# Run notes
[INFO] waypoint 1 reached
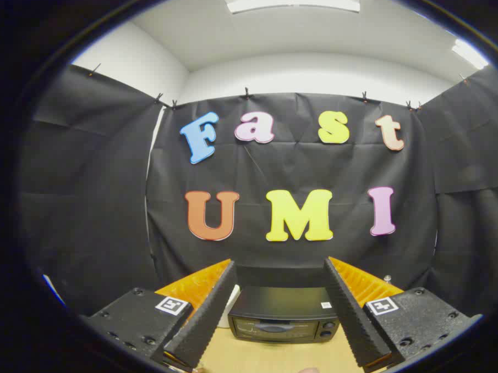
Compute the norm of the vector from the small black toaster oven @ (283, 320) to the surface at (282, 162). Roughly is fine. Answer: Approx. 86cm.
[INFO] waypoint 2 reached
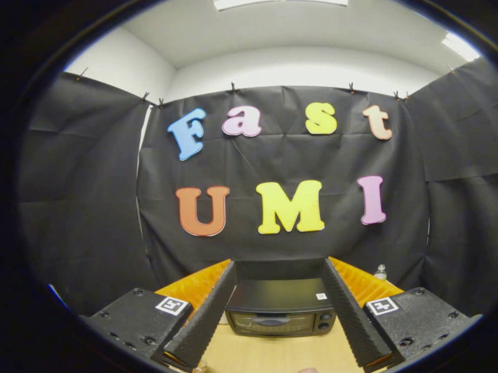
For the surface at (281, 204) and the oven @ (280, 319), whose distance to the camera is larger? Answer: The surface at (281, 204).
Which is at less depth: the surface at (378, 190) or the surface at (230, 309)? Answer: The surface at (230, 309).
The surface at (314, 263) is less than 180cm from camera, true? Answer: Yep.
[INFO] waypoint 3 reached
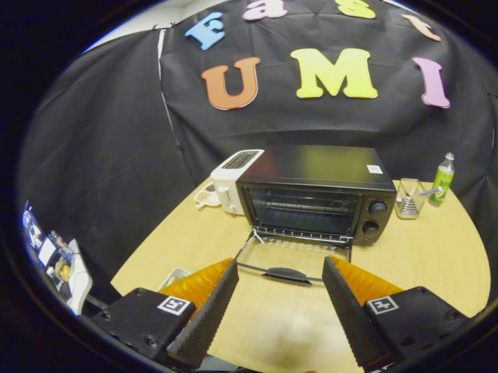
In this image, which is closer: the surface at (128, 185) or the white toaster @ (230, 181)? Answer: The white toaster @ (230, 181).
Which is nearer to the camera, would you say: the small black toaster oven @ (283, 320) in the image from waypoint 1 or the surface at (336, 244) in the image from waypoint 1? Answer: The small black toaster oven @ (283, 320) in the image from waypoint 1.
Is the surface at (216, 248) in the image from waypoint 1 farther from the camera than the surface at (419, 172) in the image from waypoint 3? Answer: Yep.
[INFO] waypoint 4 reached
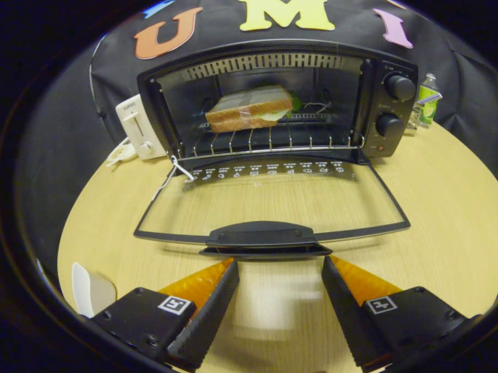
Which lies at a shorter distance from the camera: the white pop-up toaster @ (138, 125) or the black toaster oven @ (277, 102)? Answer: The black toaster oven.
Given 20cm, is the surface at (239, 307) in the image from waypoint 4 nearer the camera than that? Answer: Yep.
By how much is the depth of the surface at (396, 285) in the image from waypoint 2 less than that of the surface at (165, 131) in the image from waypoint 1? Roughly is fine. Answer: 48cm.
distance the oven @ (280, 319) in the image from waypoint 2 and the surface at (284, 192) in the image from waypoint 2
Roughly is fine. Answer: Approx. 69cm.
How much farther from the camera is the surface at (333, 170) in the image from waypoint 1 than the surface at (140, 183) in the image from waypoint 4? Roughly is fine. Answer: 62cm.
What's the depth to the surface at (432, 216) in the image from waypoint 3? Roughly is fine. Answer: Approx. 33cm.
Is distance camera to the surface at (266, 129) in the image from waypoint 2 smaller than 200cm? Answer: Yep.
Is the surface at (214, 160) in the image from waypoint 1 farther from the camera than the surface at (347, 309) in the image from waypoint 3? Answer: Yep.
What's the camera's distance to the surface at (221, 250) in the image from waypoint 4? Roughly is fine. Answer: Approx. 15cm.
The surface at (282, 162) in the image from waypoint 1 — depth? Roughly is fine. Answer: Approx. 98cm.
